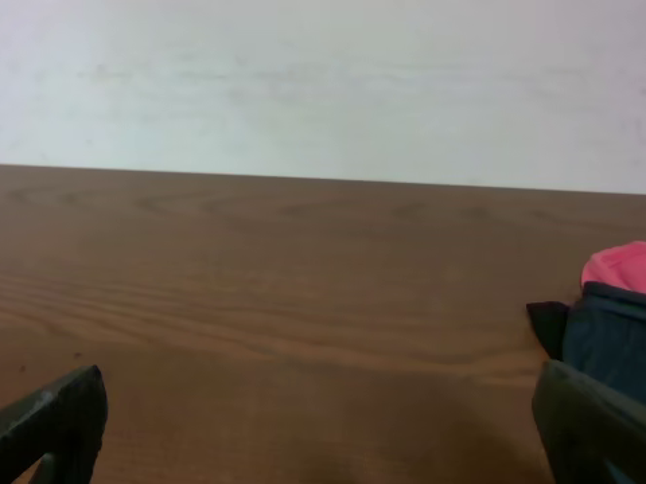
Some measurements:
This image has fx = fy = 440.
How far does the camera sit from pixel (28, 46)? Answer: In this image, the depth of pixel (28, 46) is roughly 58.9 cm.
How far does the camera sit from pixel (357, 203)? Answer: In this image, the depth of pixel (357, 203) is roughly 54.8 cm.
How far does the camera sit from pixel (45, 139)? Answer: In this image, the depth of pixel (45, 139) is roughly 65.9 cm.
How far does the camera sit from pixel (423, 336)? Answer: In this image, the depth of pixel (423, 336) is roughly 34.5 cm.
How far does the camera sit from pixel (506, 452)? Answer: In this image, the depth of pixel (506, 452) is roughly 25.9 cm.
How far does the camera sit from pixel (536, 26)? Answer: In this image, the depth of pixel (536, 26) is roughly 48.5 cm.
